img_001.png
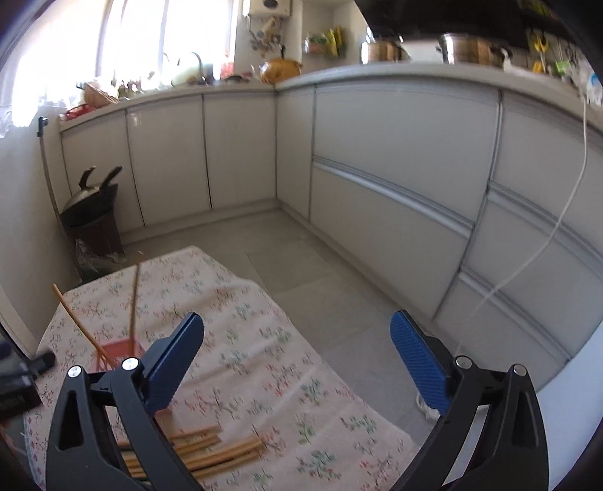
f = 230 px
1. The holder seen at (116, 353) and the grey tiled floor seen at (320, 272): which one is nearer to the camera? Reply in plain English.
It's the holder.
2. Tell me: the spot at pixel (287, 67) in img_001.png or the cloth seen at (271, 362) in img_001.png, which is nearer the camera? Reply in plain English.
The cloth seen at (271, 362) in img_001.png is closer to the camera.
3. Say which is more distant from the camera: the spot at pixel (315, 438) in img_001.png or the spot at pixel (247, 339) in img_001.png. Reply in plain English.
That's the spot at pixel (247, 339) in img_001.png.
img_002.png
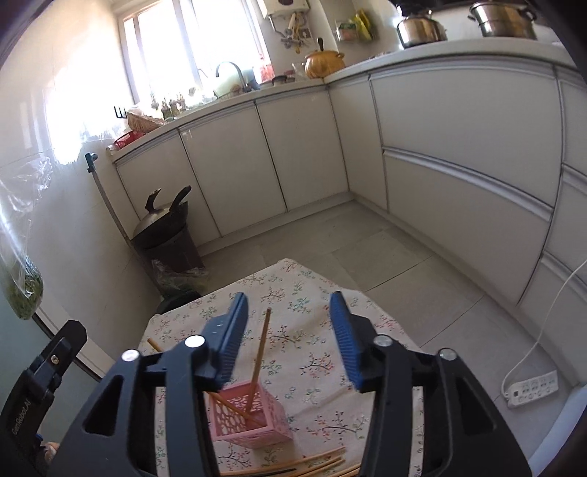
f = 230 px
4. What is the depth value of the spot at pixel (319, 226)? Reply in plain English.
Estimated at 1.25 meters.
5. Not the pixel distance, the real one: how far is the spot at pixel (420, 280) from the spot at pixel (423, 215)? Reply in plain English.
Around 0.25 meters, point to point.
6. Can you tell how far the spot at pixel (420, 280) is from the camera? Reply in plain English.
0.74 meters.
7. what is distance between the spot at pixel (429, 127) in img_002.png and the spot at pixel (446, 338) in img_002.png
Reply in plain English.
It comes to 0.66 meters.
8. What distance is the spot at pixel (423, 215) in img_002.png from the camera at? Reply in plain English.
Roughly 0.77 meters from the viewpoint.
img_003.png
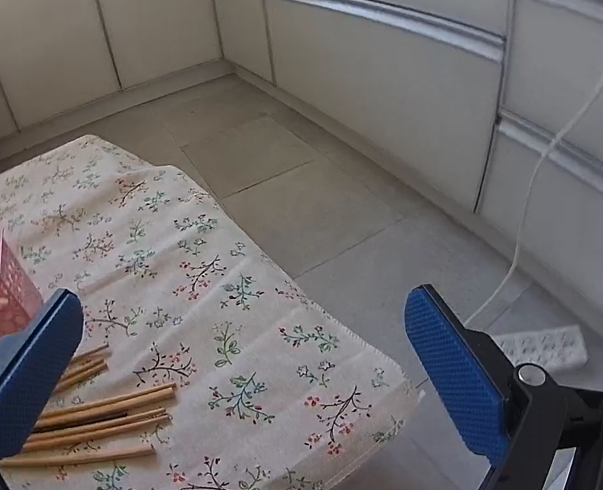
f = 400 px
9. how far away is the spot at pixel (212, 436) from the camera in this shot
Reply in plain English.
0.29 meters or so.
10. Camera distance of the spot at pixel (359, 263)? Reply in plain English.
The camera is 0.76 meters from the spot at pixel (359, 263).
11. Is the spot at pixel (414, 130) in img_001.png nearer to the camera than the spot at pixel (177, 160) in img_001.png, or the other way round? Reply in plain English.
Looks like the spot at pixel (414, 130) in img_001.png.
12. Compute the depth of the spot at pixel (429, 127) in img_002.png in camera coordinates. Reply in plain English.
It's roughly 0.55 meters from the lens.
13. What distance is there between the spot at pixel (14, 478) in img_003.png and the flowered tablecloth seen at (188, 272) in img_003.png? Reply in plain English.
Somewhere around 0.28 meters.
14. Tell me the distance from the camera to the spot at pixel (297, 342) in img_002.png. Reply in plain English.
Looks like 0.39 meters.
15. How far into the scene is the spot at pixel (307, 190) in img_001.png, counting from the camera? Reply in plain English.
1.08 meters or so.
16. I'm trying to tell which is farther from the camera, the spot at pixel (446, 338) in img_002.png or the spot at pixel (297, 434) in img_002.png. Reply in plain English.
The spot at pixel (446, 338) in img_002.png is the more distant one.
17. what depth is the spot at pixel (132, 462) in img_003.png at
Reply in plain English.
Maybe 0.27 meters.
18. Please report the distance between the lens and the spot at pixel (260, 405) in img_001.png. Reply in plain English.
0.27 meters or so.
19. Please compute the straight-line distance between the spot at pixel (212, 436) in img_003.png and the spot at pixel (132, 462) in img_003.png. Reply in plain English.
It comes to 0.07 meters.
